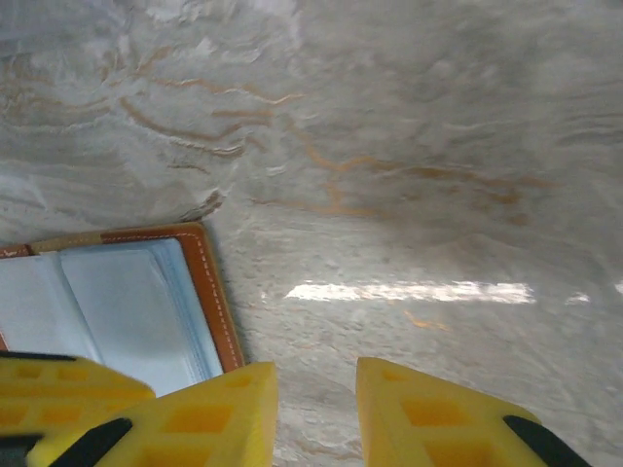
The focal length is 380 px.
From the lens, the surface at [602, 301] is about 10.6 cm away.
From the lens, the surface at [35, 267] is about 17.6 cm away.
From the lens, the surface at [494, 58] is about 9.6 cm away.
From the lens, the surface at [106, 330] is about 17.0 cm away.
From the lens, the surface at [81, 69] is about 14.1 cm away.
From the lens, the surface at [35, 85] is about 15.2 cm away.
